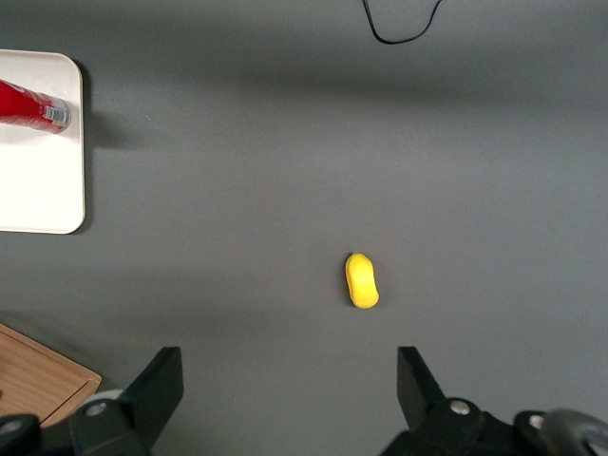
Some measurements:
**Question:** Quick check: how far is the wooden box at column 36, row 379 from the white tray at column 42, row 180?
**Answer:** ~30.0 cm.

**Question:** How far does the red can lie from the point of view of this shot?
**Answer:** ~45.5 cm.

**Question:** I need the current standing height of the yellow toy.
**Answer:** ~5.0 cm.

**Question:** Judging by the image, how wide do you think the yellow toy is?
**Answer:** ~3.8 cm.

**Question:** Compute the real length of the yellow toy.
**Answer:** ~8.4 cm.

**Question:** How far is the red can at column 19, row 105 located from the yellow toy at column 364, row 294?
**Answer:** ~52.1 cm.

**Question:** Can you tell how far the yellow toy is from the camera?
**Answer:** ~54.8 cm.

